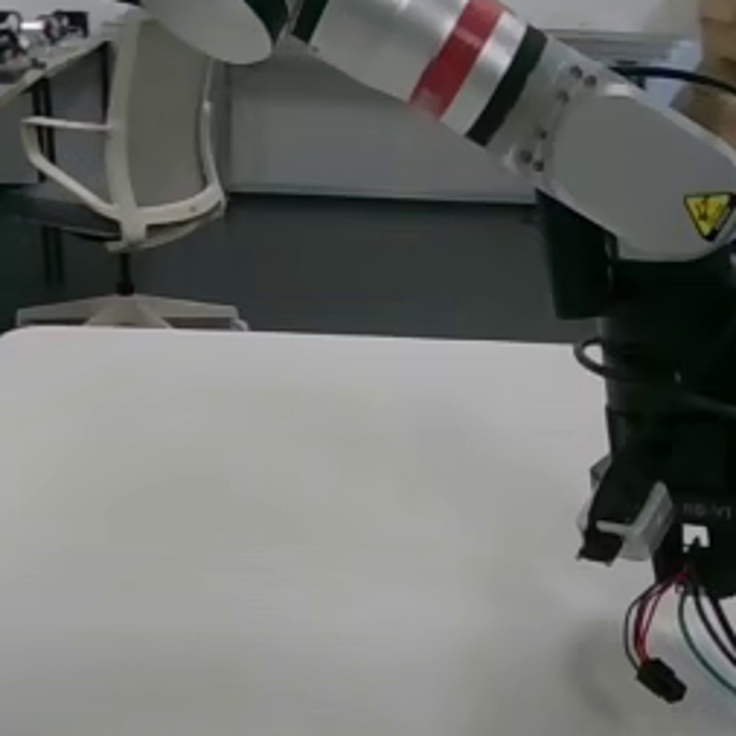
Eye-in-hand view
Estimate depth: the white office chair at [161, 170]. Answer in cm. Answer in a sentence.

The range from the camera to the white office chair at [161, 170] is 311.9 centimetres.

